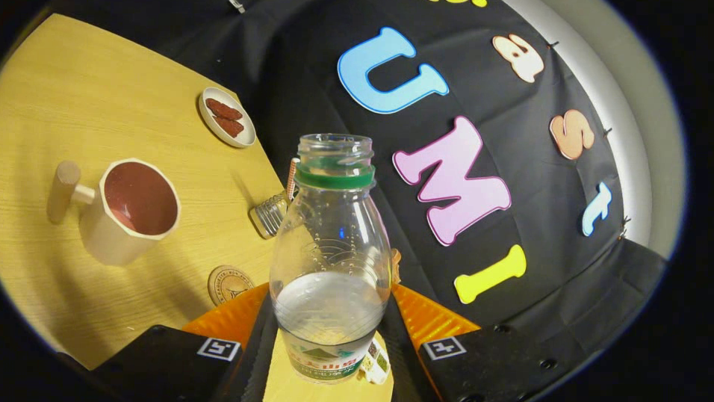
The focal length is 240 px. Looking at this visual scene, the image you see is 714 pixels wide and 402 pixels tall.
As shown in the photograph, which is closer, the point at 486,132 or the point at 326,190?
the point at 326,190

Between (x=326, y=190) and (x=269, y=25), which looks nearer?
(x=326, y=190)

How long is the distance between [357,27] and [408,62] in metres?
0.24

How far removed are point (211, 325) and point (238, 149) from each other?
568 millimetres

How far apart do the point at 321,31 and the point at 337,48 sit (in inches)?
4.69

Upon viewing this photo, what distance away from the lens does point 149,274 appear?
18.1 cm

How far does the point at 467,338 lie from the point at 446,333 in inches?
0.51

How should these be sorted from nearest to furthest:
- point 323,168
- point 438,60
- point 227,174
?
point 323,168 → point 227,174 → point 438,60

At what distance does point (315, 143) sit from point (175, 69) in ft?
2.31

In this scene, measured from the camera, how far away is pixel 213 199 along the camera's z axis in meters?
0.38

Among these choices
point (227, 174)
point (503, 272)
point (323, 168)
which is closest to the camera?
point (323, 168)

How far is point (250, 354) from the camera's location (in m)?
0.07

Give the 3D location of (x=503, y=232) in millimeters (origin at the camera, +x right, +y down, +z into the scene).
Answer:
(488, 128, 708)

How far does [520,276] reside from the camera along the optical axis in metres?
0.72

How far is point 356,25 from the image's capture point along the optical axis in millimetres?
645

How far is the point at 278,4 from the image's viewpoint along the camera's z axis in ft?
2.08

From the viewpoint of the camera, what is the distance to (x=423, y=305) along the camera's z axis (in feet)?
0.37

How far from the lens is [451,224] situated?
2.335 feet

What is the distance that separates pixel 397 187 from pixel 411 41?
0.57 m

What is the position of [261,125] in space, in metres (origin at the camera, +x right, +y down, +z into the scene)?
(-0.310, -0.282, 0.718)

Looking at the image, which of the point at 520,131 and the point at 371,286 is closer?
the point at 371,286

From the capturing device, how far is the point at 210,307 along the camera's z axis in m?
0.23

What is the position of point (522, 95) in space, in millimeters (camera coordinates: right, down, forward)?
(608, -410, 647)
